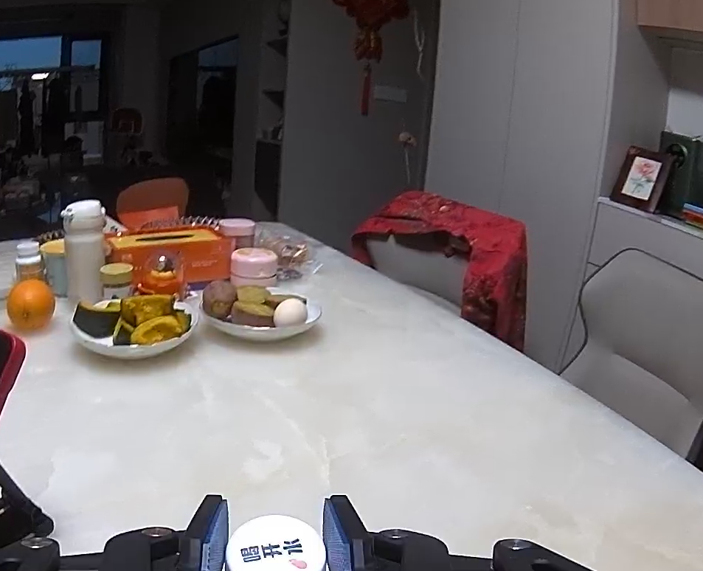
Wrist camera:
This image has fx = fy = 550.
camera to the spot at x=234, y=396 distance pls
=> 592 millimetres
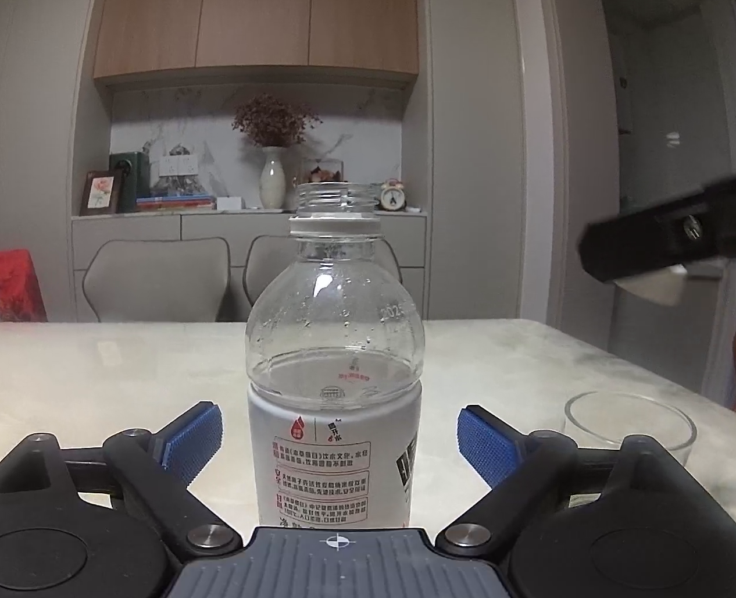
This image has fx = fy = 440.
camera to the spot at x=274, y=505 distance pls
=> 129 millimetres
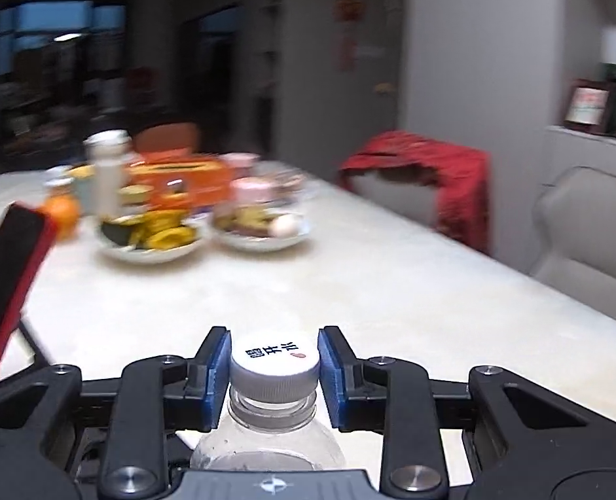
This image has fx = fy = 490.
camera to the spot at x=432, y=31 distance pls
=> 1618 millimetres
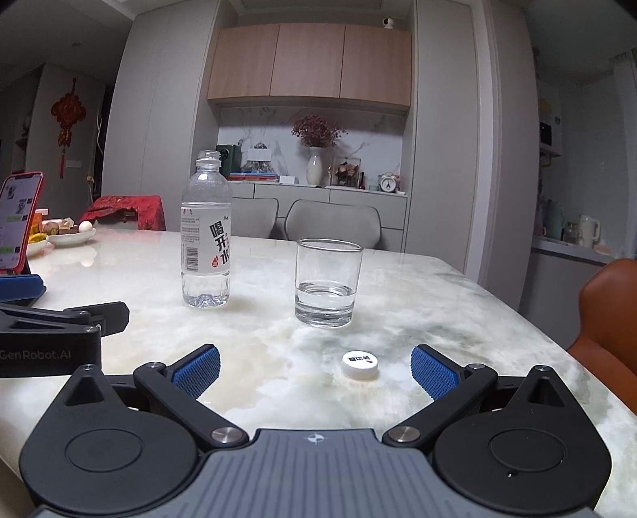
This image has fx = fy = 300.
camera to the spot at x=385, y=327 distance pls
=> 323 millimetres
